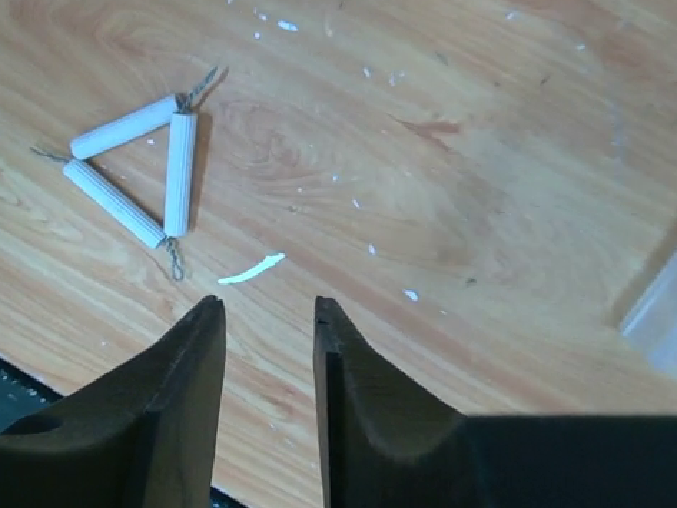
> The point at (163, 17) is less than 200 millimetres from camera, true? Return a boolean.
false
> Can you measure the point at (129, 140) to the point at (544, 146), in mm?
Estimated: 176 millimetres.
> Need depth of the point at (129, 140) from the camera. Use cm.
It's roughly 26.7 centimetres from the lens.
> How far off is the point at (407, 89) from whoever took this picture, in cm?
The point at (407, 89) sits about 25.2 centimetres away.
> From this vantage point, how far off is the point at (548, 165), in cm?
I'd say 25.3 centimetres.
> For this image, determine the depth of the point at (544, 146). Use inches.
Depth: 9.9 inches.
